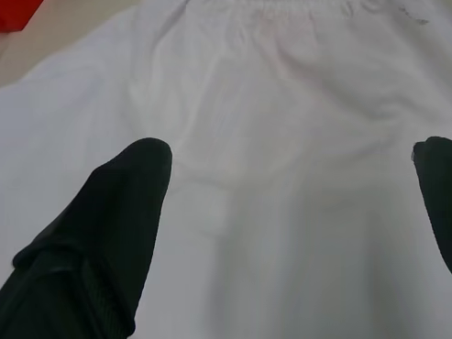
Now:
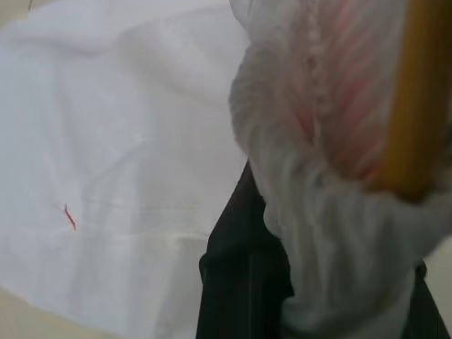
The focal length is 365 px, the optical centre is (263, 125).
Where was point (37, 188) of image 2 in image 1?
hidden
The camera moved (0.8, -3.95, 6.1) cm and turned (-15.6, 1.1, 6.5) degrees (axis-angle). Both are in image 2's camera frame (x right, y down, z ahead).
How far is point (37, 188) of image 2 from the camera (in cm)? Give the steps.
Match in image 1: hidden, so can't triangulate
Estimated depth ≈ 17.2 cm
